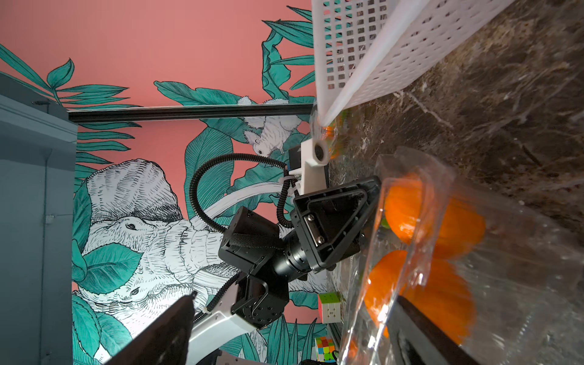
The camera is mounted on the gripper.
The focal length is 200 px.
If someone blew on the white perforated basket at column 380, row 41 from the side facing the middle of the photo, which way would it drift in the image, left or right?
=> right
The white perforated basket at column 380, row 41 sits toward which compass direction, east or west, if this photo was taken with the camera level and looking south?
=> west
